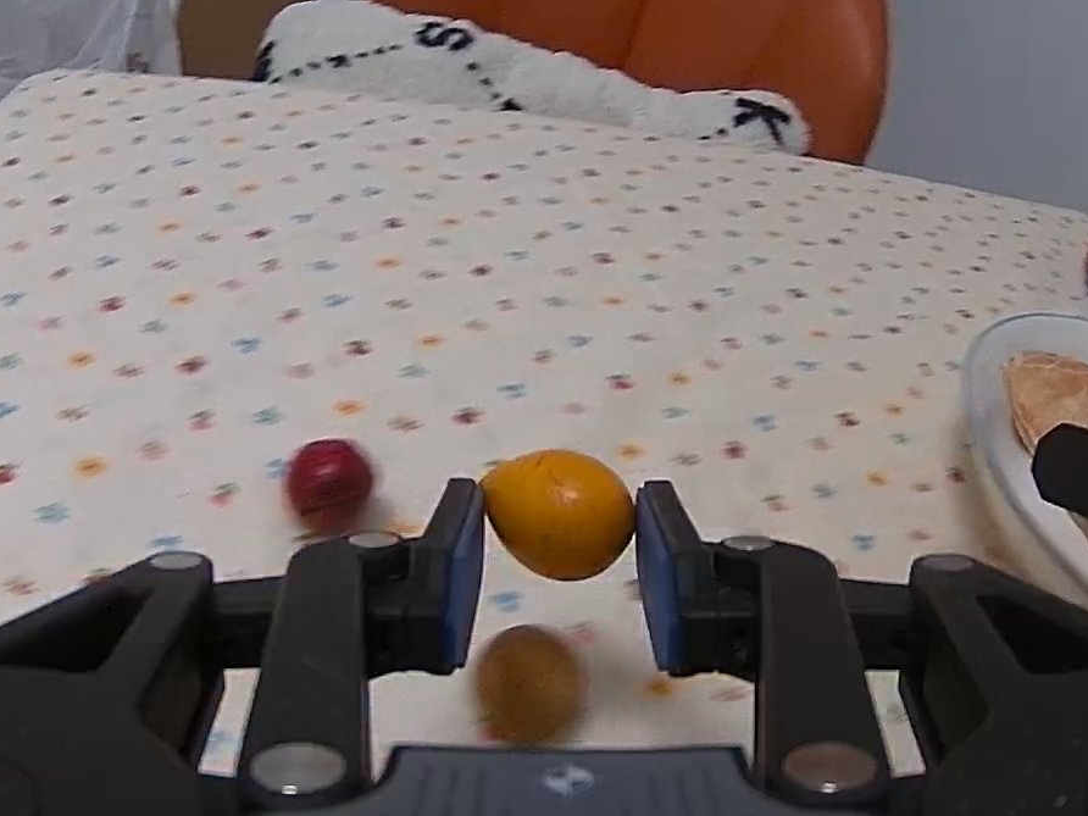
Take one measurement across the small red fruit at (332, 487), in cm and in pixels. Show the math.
Real size ≈ 2.3 cm
Endpoints: (283, 487), (375, 487)
Apparent size = 375 - 283 = 92 px
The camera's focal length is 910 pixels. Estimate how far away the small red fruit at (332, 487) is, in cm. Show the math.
Distance = focal length × real size / apparent size = 910 × 2.3 / 92 = 22.8 cm
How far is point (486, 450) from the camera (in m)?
0.266
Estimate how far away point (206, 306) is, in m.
0.294
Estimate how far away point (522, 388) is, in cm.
29.6
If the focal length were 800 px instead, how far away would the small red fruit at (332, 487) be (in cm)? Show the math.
Distance = focal length × real size / apparent size = 800 × 2.3 / 92 = 20.0 cm
